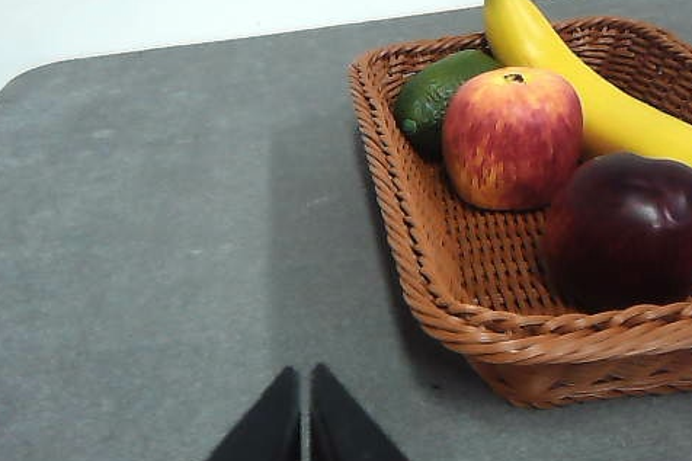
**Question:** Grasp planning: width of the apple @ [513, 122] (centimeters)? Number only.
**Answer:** 6.6

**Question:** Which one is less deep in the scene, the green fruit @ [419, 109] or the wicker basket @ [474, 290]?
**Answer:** wicker basket

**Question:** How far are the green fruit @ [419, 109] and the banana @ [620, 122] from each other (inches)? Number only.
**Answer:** 4.1

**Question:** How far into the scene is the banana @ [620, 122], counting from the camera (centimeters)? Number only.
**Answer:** 34.0

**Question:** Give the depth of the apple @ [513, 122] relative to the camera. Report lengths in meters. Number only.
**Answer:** 0.314

